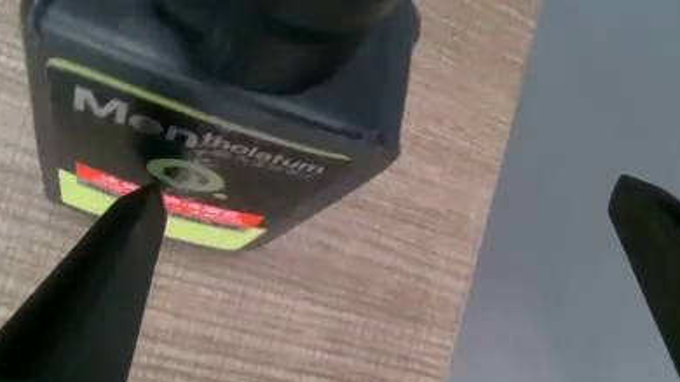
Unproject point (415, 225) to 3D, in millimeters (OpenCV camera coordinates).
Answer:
(29, 13, 215)

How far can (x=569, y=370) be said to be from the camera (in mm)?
1179

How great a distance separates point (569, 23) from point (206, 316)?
121.7 cm

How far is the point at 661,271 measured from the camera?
102mm

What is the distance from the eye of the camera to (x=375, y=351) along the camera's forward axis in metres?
0.208

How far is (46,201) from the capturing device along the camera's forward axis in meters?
0.170

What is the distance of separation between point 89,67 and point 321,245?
0.127 m

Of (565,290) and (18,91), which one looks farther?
(565,290)

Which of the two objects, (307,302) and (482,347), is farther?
(482,347)

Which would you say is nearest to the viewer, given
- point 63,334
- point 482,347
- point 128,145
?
point 63,334

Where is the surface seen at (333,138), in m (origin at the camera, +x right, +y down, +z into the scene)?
(-0.001, -0.008, 0.094)

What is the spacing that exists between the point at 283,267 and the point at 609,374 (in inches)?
49.15

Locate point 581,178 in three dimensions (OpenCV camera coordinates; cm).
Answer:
(51.4, -2.5, 121.7)

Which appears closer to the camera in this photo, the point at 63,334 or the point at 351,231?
the point at 63,334

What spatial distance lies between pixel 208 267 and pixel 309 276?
3.5cm

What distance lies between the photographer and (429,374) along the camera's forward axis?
0.710ft

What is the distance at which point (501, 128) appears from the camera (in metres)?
0.232

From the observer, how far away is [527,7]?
9.37 inches

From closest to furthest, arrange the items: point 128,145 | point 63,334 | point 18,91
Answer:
point 63,334, point 128,145, point 18,91

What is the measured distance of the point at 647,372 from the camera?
49.65 inches

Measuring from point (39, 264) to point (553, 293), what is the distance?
1156 mm

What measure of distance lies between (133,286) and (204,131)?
3.2 cm

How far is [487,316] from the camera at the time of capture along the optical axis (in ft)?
3.638
